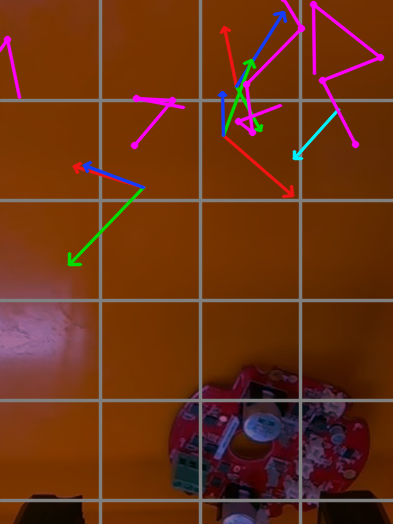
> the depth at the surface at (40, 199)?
181 mm
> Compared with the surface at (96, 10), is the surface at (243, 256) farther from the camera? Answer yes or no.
yes
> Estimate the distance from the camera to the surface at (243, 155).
178 mm
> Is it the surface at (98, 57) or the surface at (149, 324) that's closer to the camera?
the surface at (98, 57)
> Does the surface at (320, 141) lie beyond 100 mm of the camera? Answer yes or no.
yes
